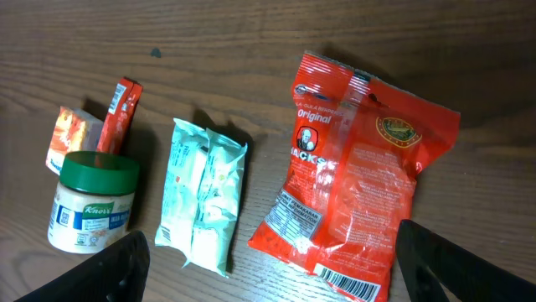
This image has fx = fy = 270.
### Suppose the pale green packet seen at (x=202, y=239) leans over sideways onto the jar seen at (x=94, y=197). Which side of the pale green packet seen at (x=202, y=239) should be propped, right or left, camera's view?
left

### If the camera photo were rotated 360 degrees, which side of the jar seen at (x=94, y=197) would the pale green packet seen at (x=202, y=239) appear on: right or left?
right

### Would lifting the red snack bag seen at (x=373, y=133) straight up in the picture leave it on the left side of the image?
no

